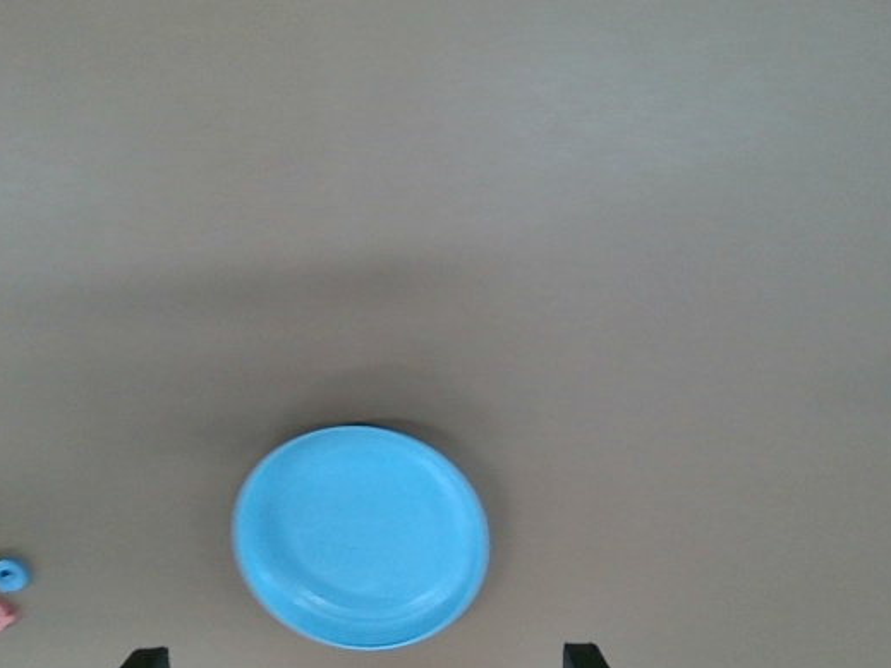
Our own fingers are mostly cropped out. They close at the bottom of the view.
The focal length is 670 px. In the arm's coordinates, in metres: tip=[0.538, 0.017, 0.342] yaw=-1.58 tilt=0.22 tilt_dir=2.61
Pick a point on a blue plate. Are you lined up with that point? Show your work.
Blue plate: pixel (359, 531)
Where the gripper would land: (444, 353)
Error right in the picture ≈ -0.068 m
Error up in the picture ≈ -0.148 m
Picture right, in the arm's axes = (cos(yaw), sin(yaw)) = (cos(-1.58), sin(-1.58)) = (-0.009, -1.000)
Picture up, in the arm's axes = (-sin(yaw), cos(yaw)) = (1.000, -0.009)
Move = error right × picture right + error up × picture up = -0.068 × (-0.009, -1.000) + (-0.148) × (1.000, -0.009) = (-0.147, 0.069) m
Goal = tip + move = (0.538, 0.017) + (-0.147, 0.069) = (0.391, 0.086) m
Length of the move = √((-0.147)² + 0.069²) = 0.162 m
Lined up (within 0.02 m)? 0.162 ≥ 0.02, so no
